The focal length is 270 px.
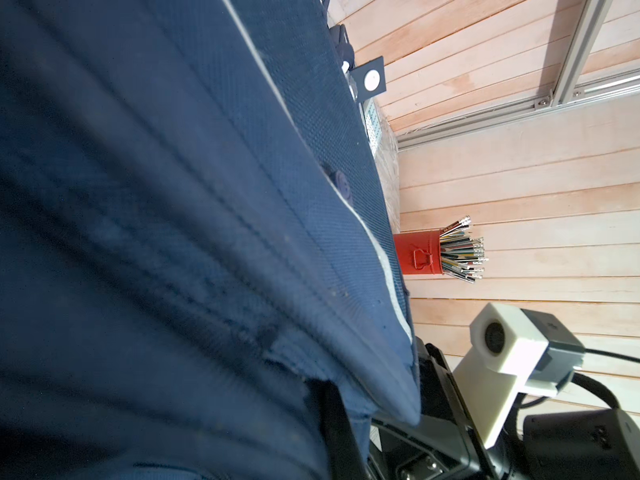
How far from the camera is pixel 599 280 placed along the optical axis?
23.56 inches

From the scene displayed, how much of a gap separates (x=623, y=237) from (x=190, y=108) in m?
0.870

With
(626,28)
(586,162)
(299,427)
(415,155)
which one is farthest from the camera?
(415,155)

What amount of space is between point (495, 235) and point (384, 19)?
538 millimetres

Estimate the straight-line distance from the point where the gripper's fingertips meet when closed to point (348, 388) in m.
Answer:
0.012

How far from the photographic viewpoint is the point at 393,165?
2.376ft

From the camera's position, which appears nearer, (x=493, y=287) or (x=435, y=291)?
(x=493, y=287)

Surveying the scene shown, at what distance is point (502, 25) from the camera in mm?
509

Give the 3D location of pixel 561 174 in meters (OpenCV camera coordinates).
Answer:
(0.580, -0.147, 0.656)

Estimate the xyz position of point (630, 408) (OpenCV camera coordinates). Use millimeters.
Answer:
(636, 323, 548)

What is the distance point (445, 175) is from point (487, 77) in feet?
0.766

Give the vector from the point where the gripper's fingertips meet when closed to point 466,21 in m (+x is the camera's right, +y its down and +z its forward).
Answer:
(0.269, -0.426, 0.410)

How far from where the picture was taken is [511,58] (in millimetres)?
578

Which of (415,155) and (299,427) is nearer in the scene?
(299,427)

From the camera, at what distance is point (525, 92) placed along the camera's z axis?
67.0cm

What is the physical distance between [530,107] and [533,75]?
0.269 feet

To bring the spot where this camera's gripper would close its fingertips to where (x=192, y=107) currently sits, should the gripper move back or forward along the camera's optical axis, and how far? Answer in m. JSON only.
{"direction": "back", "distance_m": 0.038}

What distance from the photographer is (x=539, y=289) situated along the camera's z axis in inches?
25.45

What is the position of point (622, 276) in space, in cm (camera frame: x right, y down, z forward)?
(65.0, 7.3, 58.3)

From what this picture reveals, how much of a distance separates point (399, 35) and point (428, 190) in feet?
1.292

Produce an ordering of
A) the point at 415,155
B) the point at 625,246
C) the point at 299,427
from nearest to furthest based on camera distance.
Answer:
the point at 299,427, the point at 625,246, the point at 415,155

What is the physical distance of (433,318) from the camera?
0.745 m

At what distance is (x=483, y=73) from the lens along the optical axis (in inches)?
24.29

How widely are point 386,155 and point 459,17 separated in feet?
0.873

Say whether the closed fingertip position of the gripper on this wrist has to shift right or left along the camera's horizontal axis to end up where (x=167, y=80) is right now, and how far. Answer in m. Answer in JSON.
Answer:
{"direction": "left", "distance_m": 0.027}

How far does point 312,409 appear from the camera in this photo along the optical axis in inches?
3.25

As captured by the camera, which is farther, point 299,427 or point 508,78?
point 508,78
